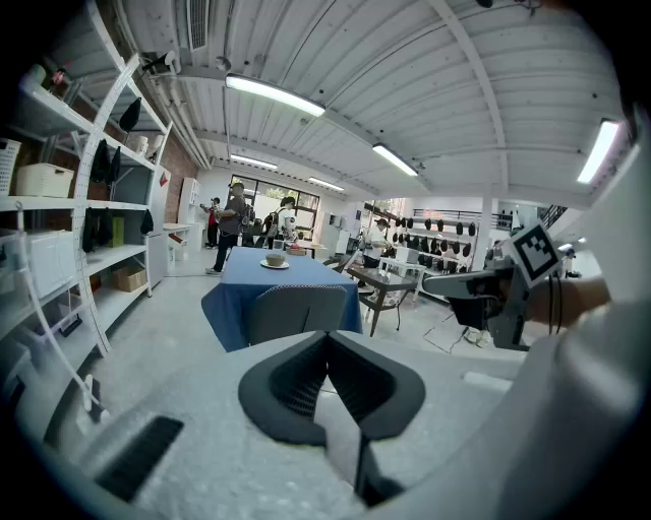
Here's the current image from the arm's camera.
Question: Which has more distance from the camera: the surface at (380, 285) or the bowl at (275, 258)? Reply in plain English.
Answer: The surface at (380, 285), I'd say.

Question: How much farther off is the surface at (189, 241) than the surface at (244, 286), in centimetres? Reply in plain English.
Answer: Approximately 248cm.

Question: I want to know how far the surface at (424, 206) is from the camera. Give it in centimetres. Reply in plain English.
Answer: It's 533cm away.

